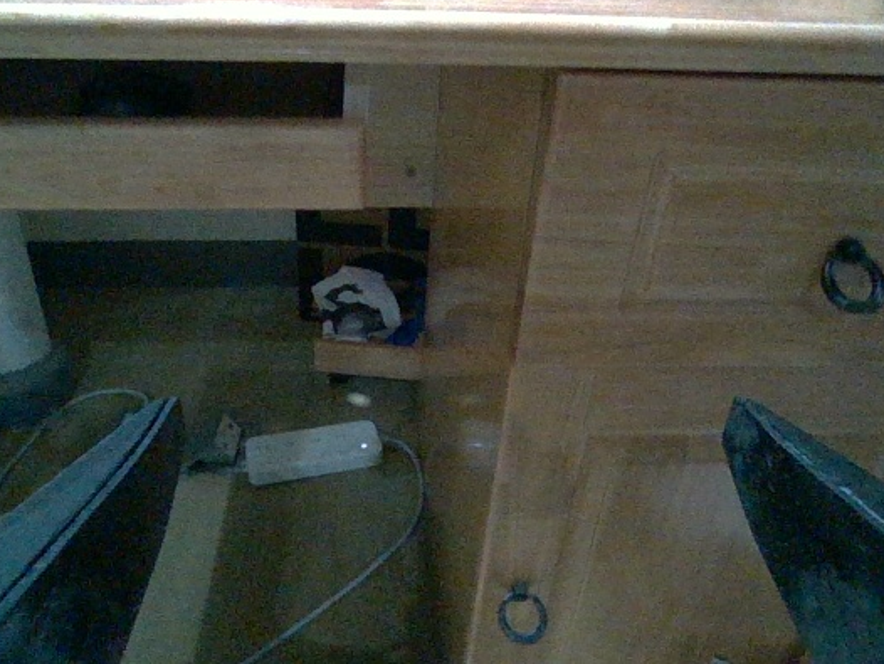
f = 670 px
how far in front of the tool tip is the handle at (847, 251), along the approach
Approx. 28.7 centimeters.
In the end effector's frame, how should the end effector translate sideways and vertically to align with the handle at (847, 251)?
Move 27.9 centimeters to the right and 12.7 centimeters down.
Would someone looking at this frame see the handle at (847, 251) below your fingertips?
No.
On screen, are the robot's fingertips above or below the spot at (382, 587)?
The robot's fingertips appear above the spot at (382, 587) in the image.
